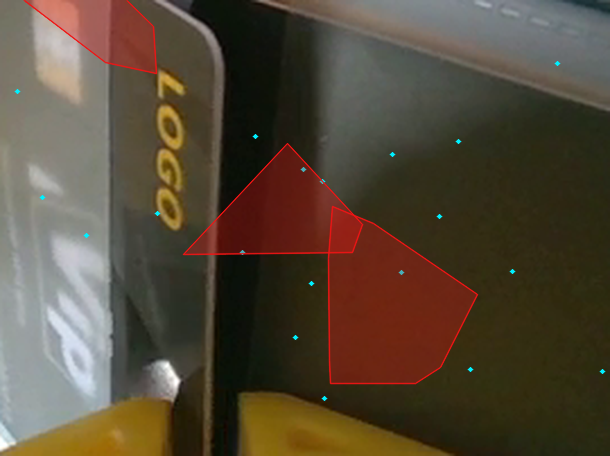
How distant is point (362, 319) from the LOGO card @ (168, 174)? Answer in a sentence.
A straight line from the LOGO card @ (168, 174) to point (362, 319) would be 2.2 cm long.

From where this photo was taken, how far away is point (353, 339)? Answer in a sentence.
Seen from the camera, point (353, 339) lies at a depth of 8.1 cm.

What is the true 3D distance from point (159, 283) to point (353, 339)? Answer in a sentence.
As the crow flies, point (159, 283) to point (353, 339) is 2.1 cm.

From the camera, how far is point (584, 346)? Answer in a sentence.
Point (584, 346) has a depth from the camera of 7.0 cm.

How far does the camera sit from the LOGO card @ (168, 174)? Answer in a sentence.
The estimated depth of the LOGO card @ (168, 174) from the camera is 8.2 cm.

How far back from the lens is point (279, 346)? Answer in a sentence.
The camera depth at point (279, 346) is 8.6 cm.

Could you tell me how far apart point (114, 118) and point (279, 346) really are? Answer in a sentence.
The real-world distance between point (114, 118) and point (279, 346) is approximately 2.7 cm.

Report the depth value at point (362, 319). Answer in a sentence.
In this image, the depth of point (362, 319) is roughly 7.9 cm.

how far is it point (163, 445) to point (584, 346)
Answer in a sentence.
The segment joining point (163, 445) and point (584, 346) has a length of 3.8 cm.

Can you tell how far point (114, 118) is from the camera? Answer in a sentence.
From the look of it, point (114, 118) is 8.6 cm from the camera.

